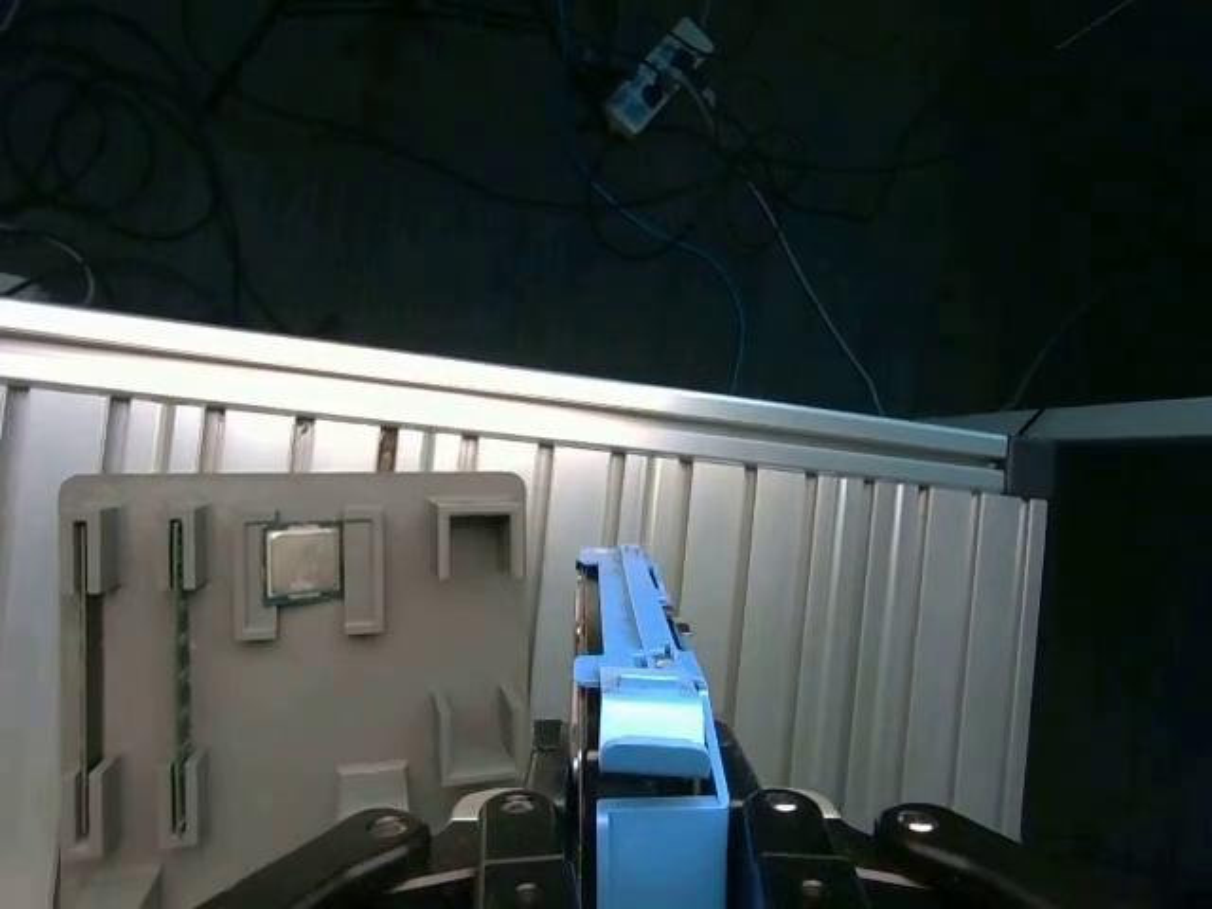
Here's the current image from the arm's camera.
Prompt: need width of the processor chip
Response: 0.032 metres

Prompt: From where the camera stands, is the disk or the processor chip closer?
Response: the disk

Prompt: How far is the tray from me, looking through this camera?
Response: 0.349 metres

